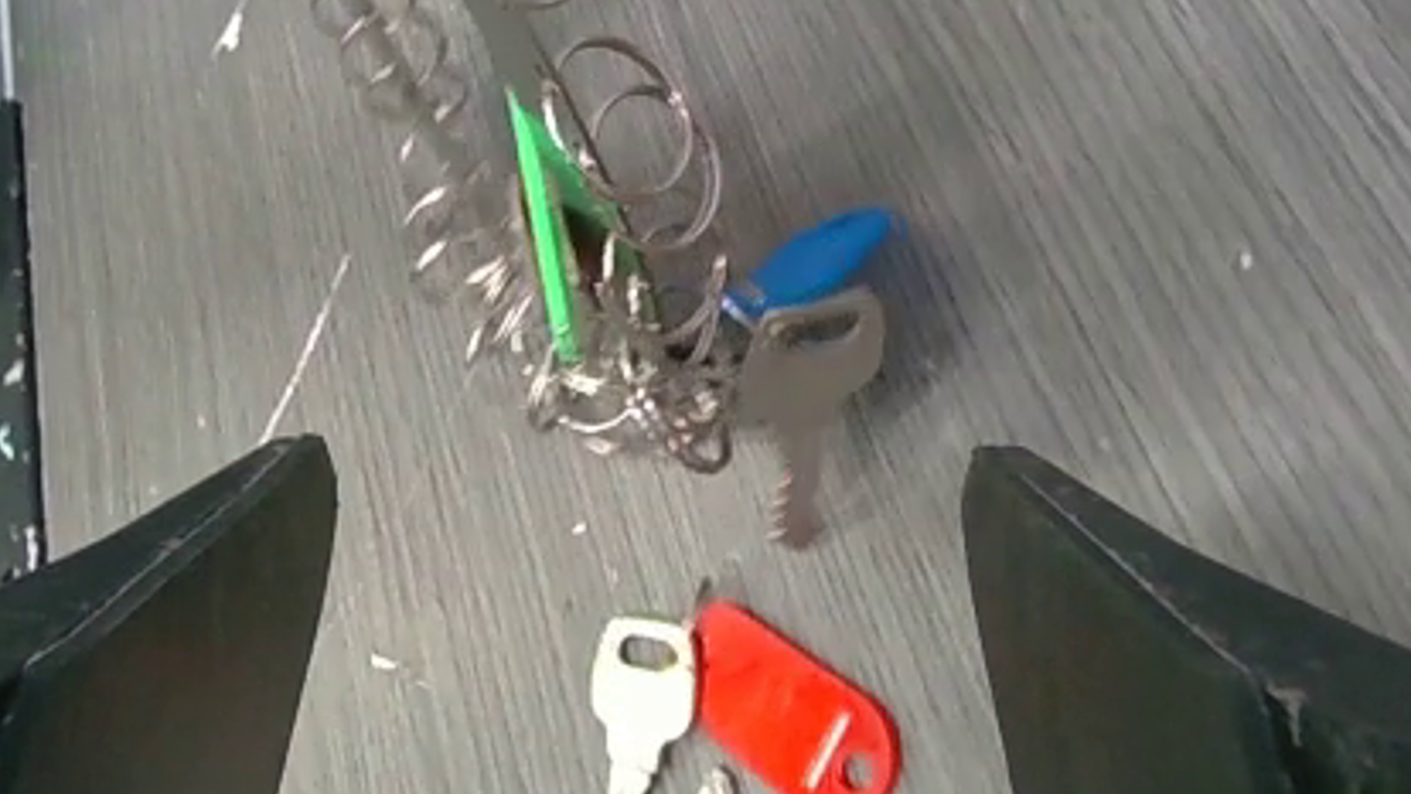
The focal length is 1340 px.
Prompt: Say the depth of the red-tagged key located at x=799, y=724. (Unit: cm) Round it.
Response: 22 cm

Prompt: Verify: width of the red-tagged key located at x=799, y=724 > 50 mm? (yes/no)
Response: no

